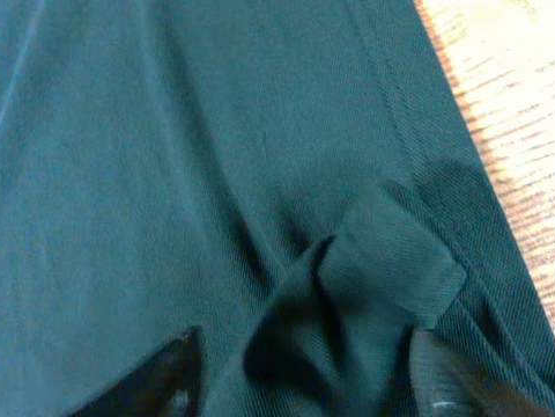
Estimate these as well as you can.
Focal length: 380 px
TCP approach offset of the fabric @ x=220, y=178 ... 6.5 centimeters
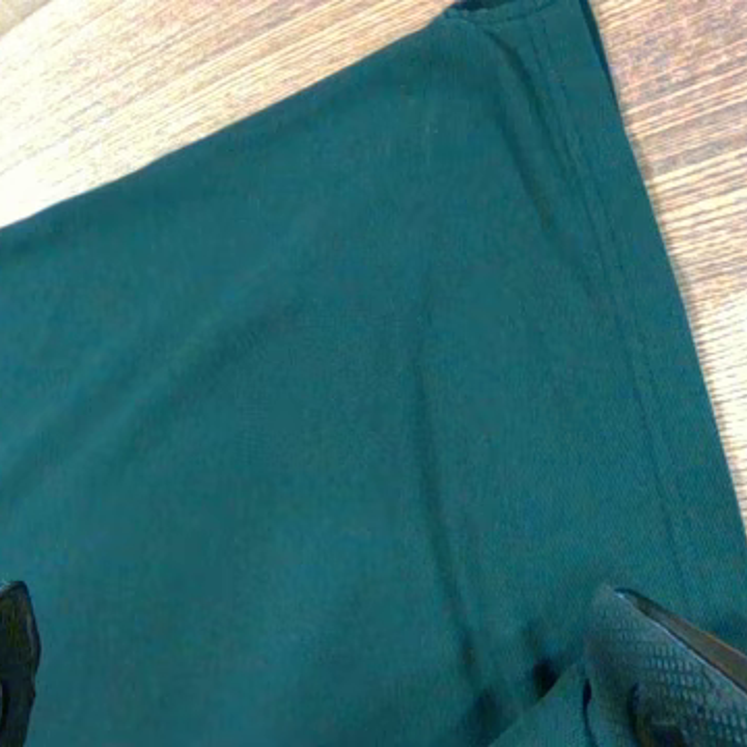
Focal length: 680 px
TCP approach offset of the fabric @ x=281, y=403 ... 16.0 centimeters
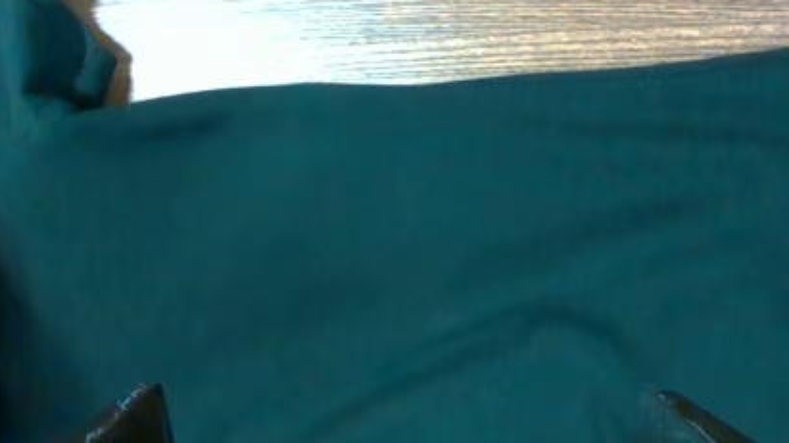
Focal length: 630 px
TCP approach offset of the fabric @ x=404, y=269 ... 15.7 centimeters
